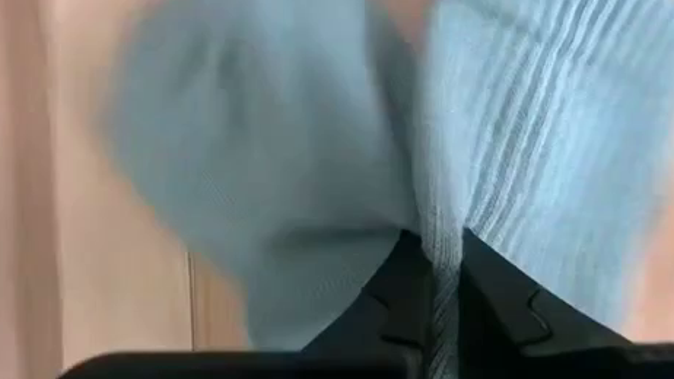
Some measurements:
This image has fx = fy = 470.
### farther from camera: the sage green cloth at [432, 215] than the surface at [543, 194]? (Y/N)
N

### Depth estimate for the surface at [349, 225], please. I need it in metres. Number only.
0.112

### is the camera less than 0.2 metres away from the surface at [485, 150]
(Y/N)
Y

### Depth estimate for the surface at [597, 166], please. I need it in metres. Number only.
0.120

